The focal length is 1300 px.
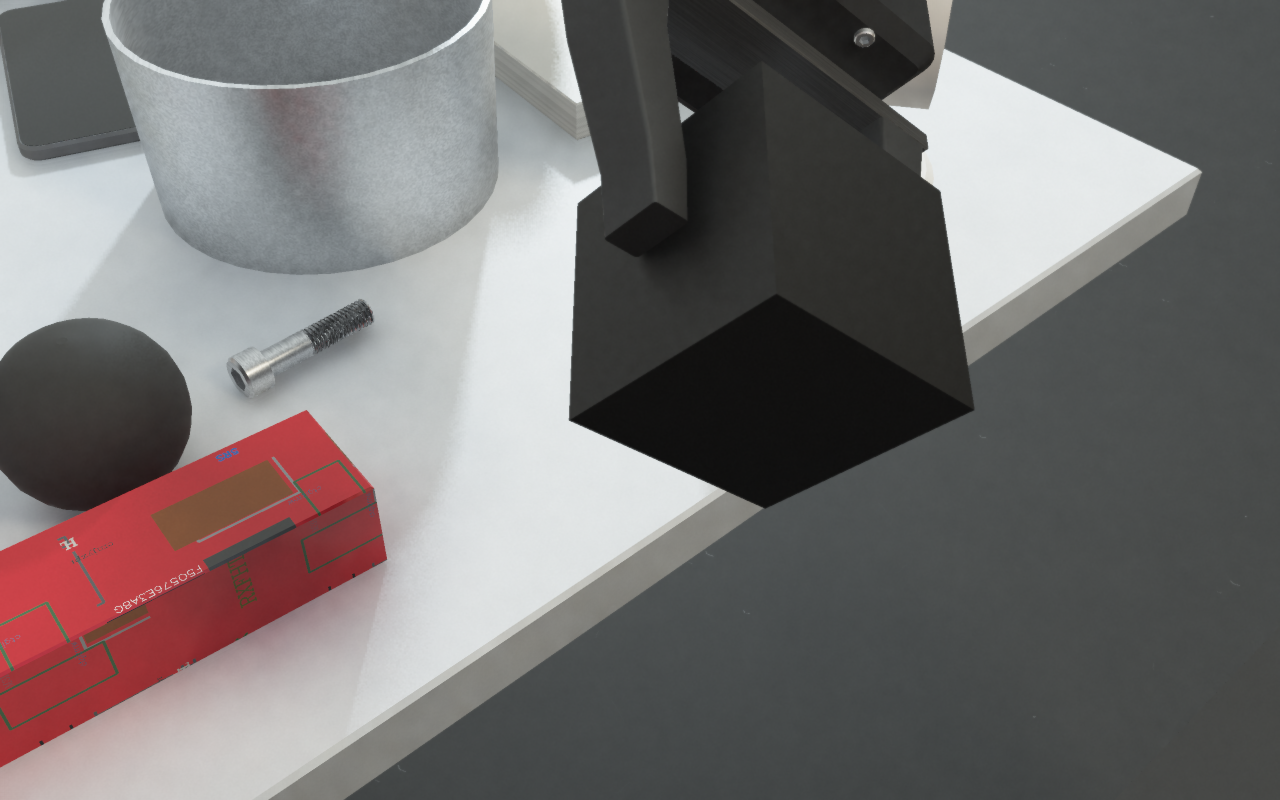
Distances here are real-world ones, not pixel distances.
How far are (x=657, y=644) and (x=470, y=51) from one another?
0.728 meters

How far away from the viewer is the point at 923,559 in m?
1.259

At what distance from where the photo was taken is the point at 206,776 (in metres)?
0.400

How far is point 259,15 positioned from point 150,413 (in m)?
0.294

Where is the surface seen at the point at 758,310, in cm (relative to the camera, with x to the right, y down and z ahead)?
(2.1, -1.6, 23.0)

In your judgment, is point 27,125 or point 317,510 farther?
point 27,125

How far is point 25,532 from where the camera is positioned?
0.471 meters

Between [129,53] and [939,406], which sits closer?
[939,406]

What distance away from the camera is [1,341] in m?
0.547

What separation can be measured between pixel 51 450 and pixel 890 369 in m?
0.309

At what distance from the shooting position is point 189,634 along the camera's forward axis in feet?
1.379

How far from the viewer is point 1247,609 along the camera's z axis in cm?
122.1

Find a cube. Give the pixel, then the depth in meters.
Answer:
(772, 304), 0.228 meters

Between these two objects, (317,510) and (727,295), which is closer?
(727,295)

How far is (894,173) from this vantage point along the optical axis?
27.6cm

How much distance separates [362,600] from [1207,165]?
1.639m

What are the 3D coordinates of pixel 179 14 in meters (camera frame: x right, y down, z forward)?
(-0.223, -0.187, 0.628)

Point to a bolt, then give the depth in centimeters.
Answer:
(295, 349), 52.7 centimeters

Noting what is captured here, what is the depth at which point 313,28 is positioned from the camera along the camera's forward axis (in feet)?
2.215
